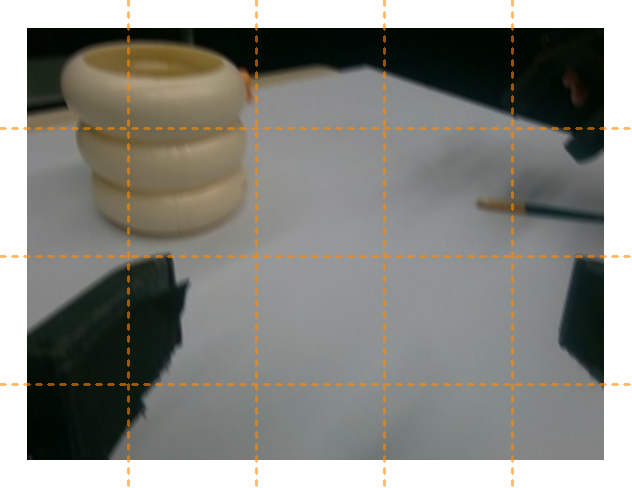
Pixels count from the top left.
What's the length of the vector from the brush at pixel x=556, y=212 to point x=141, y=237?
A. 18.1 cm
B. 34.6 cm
B

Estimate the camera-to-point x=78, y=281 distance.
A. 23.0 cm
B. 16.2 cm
A

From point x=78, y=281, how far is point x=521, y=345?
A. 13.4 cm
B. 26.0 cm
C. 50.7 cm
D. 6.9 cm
B

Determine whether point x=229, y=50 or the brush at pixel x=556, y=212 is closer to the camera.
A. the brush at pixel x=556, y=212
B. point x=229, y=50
A

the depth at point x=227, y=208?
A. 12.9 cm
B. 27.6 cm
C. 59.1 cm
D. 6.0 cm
B

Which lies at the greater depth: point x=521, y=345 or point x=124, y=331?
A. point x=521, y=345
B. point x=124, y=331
A

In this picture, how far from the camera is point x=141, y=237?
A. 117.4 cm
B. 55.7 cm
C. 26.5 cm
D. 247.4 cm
C

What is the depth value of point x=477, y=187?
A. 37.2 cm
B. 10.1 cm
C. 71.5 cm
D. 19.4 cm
A

